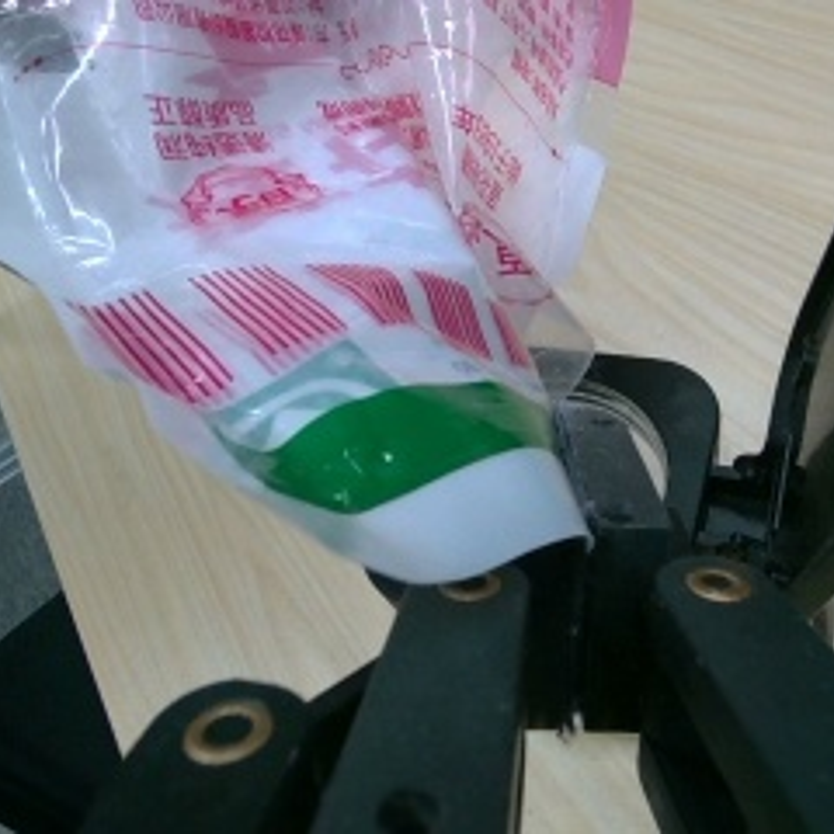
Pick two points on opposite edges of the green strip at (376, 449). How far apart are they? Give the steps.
Actual size ≈ 3.2 cm
Endpoints: (268, 482), (535, 403)
Size in the image = √((535 − 268)² + (482 − 403)²) = 278 px
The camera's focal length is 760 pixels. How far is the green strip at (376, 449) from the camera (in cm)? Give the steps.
Distance from the camera = focal length × actual size / size in the image = 760 × 3.2 / 278 = 8.7 cm
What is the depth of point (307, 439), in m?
0.08
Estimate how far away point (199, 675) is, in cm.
25.8
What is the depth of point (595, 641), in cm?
8.2
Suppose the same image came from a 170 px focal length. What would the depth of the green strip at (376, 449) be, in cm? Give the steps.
Distance from the camera = focal length × actual size / size in the image = 170 × 3.2 / 278 = 2.0 cm
